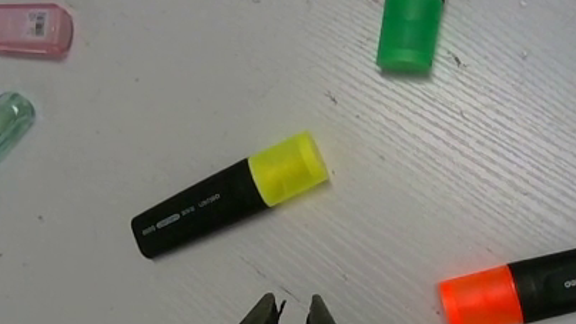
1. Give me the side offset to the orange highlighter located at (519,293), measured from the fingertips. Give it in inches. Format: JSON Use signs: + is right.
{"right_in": 3.7}
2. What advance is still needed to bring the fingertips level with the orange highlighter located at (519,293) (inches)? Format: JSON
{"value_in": 2.2}
